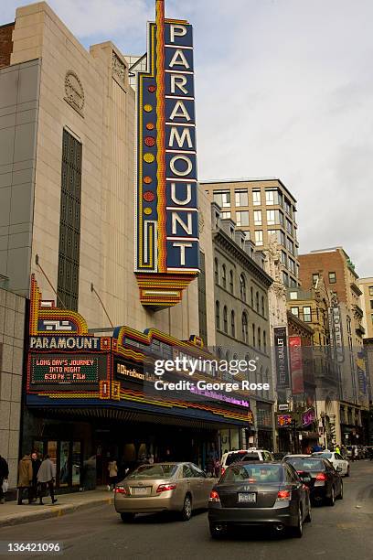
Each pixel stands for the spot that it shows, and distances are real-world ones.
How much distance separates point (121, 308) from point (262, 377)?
99.0ft

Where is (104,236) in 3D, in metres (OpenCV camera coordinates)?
(-4.18, -2.22, 32.19)

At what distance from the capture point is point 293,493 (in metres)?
11.9

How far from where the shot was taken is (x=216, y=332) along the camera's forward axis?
48375mm

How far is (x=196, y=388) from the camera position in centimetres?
3553

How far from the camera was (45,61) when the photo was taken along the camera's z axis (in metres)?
28.8

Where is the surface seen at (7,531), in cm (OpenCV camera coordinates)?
(-407, 571, 1434)

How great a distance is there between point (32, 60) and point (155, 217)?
997 cm

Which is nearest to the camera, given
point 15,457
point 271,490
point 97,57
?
point 271,490

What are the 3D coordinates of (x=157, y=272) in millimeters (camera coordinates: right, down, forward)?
(-1545, -417, 33812)

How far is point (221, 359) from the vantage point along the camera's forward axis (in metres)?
47.6

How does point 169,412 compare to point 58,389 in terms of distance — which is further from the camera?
point 169,412

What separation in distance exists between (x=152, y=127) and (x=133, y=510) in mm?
24578

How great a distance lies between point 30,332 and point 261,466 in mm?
14543

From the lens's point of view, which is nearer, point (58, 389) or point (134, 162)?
point (58, 389)

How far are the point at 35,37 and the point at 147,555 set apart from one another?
25.0 meters

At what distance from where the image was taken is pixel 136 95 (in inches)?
1415

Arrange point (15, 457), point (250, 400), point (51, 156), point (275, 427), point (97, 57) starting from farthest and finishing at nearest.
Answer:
point (275, 427)
point (250, 400)
point (97, 57)
point (51, 156)
point (15, 457)

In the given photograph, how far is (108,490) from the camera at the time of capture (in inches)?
1073

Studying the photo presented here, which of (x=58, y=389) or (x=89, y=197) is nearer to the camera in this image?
(x=58, y=389)

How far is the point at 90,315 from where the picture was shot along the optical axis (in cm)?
2969

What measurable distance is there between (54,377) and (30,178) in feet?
28.1

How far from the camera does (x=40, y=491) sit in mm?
19859
